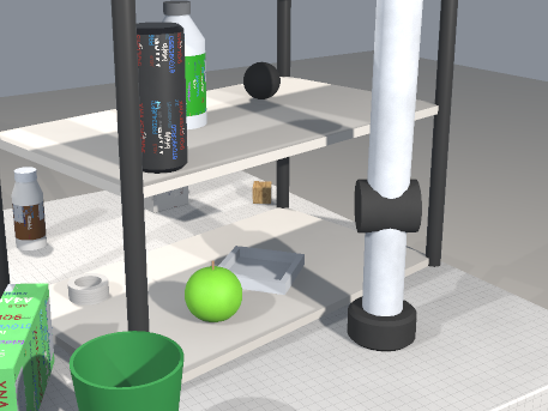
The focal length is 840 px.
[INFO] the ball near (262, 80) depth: 1039 millimeters.
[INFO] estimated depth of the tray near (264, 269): 1058 millimeters.
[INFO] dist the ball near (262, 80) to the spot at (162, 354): 454 millimeters.
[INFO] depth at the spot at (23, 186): 1114 millimeters.
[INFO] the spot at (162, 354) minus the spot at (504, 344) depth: -227 millimeters.
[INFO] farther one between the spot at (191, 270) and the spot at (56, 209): The spot at (56, 209).
